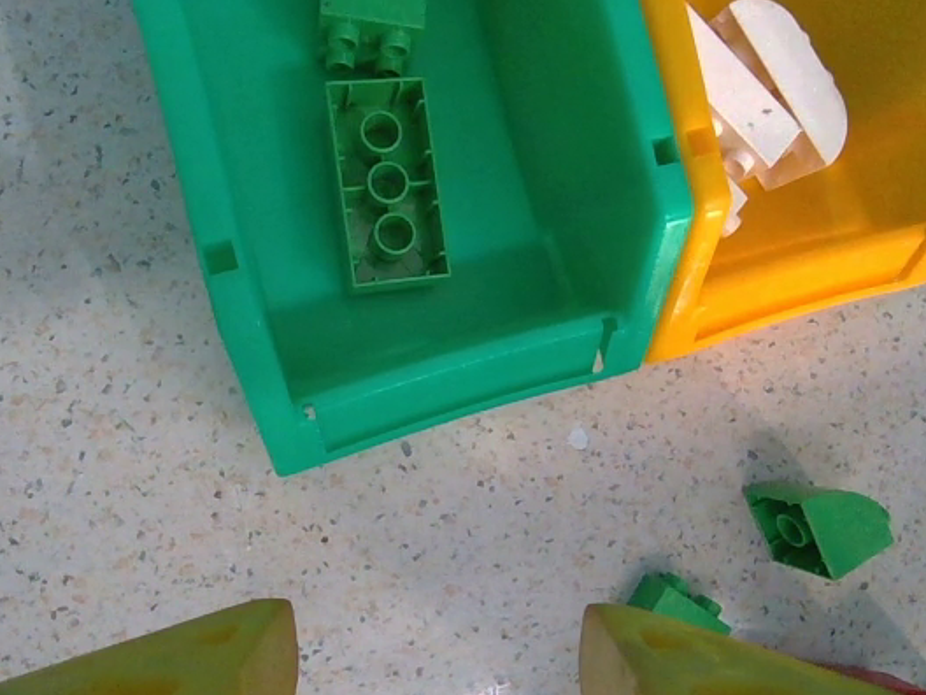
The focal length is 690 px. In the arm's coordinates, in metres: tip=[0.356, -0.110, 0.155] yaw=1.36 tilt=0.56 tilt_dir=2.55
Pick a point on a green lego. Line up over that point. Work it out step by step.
Green lego: at (384, 188)
Where the gripper would land: (343, 508)
Offset right in the picture ≈ 0.010 m
Offset up in the picture ≈ 0.103 m
Picture right, in the arm's axes = (cos(yaw), sin(yaw)) = (cos(1.36), sin(1.36)) = (0.209, 0.978)
Picture up, in the arm's axes = (-sin(yaw), cos(yaw)) = (-0.978, 0.209)
Move = offset right × picture right + offset up × picture up = 0.010 × (0.209, 0.978) + 0.103 × (-0.978, 0.209) = (-0.099, 0.031) m
New position = tip + move = (0.356, -0.110) + (-0.099, 0.031) = (0.257, -0.079) m
Length of the move = √((-0.099)² + 0.031²) = 0.104 m
Lined up before the move (within 0.02 m)? 0.104 ≥ 0.02, so no
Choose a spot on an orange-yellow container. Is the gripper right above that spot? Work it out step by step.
Orange-yellow container: at (900, 251)
Where the gripper would land: (343, 508)
Offset right in the picture ≈ 0.183 m
Offset up in the picture ≈ 0.088 m
Picture right, in the arm's axes = (cos(yaw), sin(yaw)) = (cos(1.36), sin(1.36)) = (0.209, 0.978)
Picture up, in the arm's axes = (-sin(yaw), cos(yaw)) = (-0.978, 0.209)
Move = offset right × picture right + offset up × picture up = 0.183 × (0.209, 0.978) + 0.088 × (-0.978, 0.209) = (-0.048, 0.197) m
New position = tip + move = (0.356, -0.110) + (-0.048, 0.197) = (0.308, 0.087) m
Length of the move = √((-0.048)² + 0.197²) = 0.203 m
Lined up (within 0.02 m)? 0.203 ≥ 0.02, so no
